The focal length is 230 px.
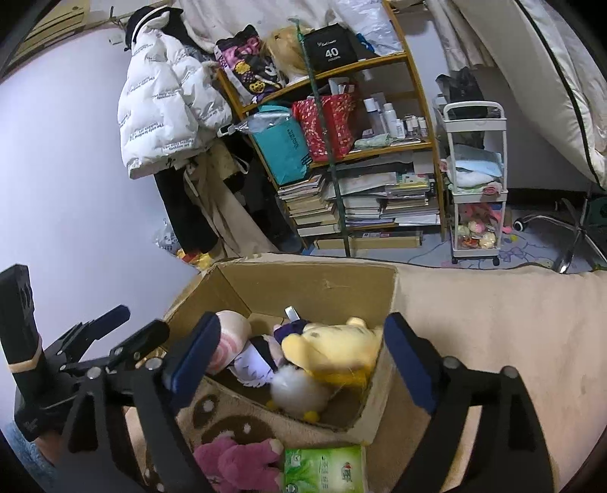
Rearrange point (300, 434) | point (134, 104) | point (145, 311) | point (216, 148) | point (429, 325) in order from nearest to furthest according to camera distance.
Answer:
point (300, 434)
point (429, 325)
point (134, 104)
point (216, 148)
point (145, 311)

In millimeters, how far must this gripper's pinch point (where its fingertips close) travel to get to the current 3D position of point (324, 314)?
162

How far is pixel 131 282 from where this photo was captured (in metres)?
0.98

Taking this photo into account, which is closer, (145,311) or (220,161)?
(220,161)

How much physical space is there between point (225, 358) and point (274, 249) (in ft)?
3.06

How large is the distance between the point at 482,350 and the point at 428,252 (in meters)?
0.78

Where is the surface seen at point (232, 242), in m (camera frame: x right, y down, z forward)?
(-0.357, -0.046, 1.152)

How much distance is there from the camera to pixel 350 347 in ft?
0.70

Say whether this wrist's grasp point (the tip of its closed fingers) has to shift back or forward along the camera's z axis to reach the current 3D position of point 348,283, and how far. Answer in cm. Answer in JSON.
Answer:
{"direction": "forward", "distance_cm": 10.4}

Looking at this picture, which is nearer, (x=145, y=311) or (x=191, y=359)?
(x=191, y=359)

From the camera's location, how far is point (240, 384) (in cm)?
27.0

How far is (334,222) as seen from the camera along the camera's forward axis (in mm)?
1022

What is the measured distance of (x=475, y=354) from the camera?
0.19 metres

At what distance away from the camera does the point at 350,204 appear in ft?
3.15

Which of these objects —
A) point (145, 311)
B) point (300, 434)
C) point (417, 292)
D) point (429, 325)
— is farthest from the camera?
point (145, 311)

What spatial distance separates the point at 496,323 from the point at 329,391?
211 mm

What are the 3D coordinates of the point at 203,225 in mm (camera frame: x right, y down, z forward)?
(-465, -124, 1026)

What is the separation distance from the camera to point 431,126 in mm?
604

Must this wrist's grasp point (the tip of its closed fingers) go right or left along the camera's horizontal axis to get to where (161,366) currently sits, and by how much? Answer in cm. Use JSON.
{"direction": "left", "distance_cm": 5.3}

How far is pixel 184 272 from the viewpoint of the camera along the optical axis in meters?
1.25

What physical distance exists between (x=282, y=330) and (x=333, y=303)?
0.244 ft

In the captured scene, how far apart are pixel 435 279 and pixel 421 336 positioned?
98mm

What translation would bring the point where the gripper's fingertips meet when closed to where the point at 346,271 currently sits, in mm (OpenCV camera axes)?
(42, -17, 95)

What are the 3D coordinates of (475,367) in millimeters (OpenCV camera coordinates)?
(183, 122, 175)

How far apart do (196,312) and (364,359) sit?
0.22 m

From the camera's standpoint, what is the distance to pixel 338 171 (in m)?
0.94

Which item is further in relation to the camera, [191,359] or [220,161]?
[220,161]
